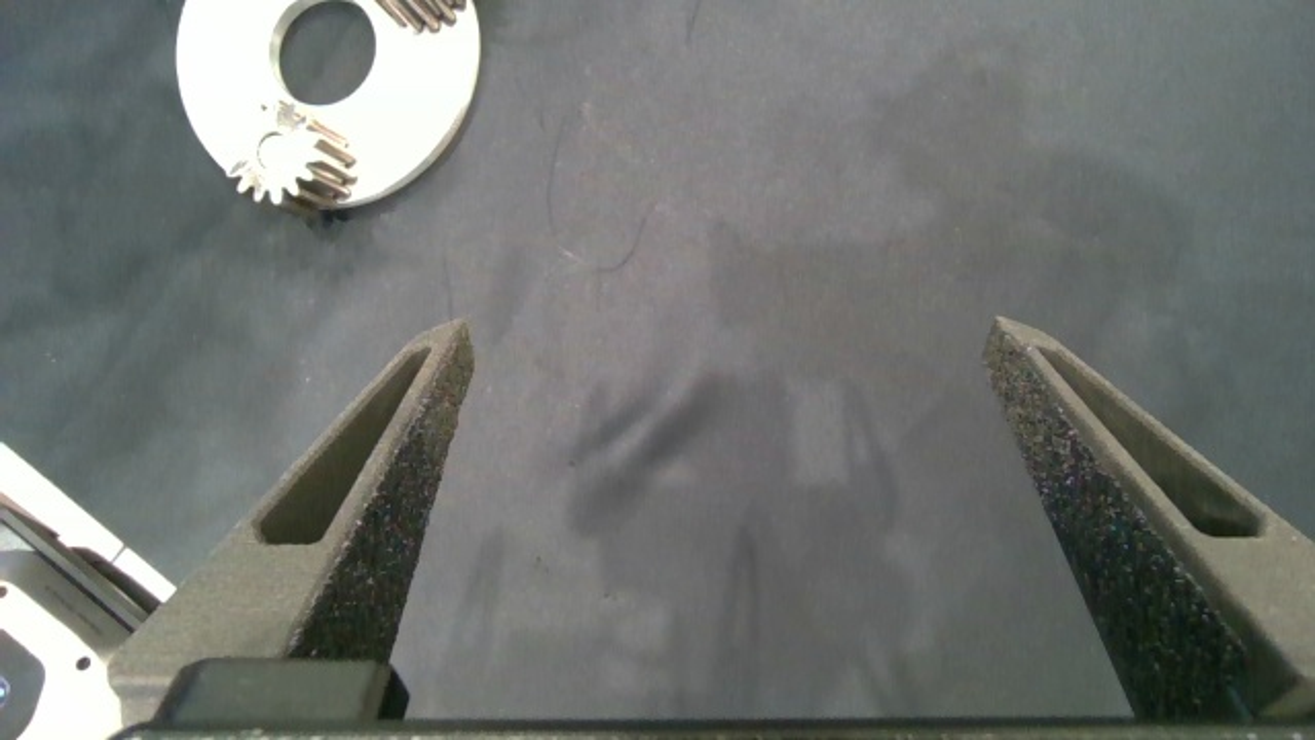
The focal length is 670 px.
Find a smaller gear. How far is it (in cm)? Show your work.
Location: (298, 163)
Edges: (256, 144), (350, 191)
Apparent size = √((350 − 256)² + (191 − 144)²) = 105 px
Actual size ≈ 4.4 cm
Depth = focal length × actual size / apparent size = 670 × 4.4 / 105 = 28.1 cm
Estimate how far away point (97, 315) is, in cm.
31.1
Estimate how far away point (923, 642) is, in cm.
26.7
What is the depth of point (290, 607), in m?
0.070
